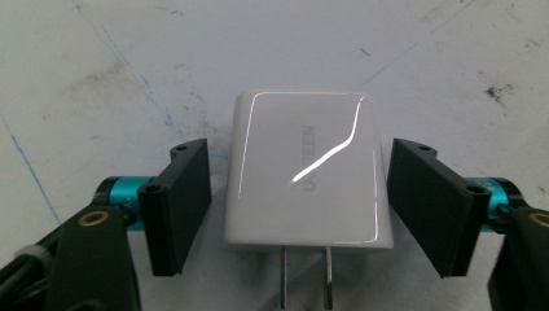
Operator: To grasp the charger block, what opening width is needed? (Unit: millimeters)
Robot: ~43 millimeters
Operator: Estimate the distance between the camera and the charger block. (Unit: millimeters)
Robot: ~78 millimeters
